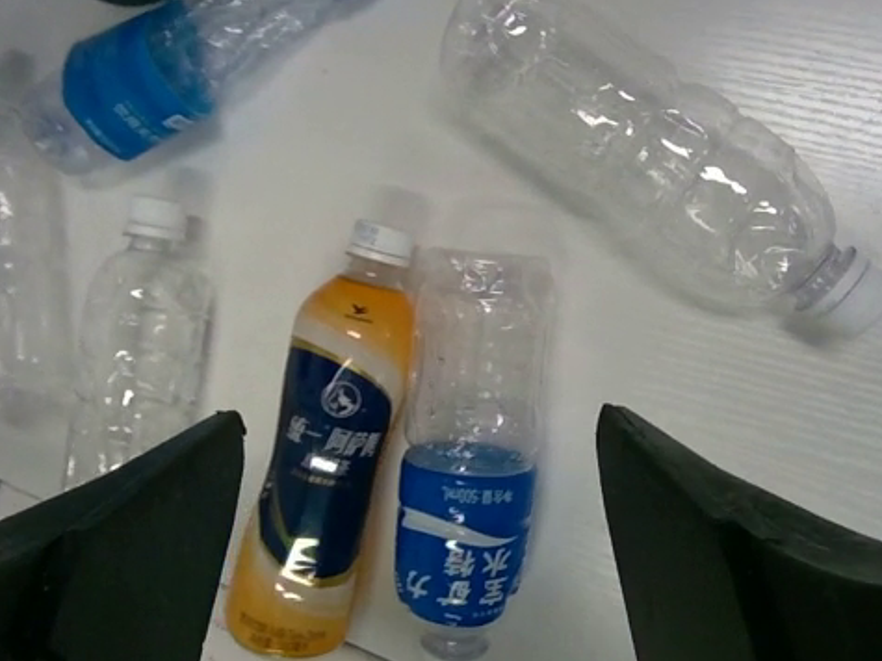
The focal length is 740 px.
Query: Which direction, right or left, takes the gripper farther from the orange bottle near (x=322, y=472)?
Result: right
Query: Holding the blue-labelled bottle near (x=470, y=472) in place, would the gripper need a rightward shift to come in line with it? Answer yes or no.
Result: Yes.
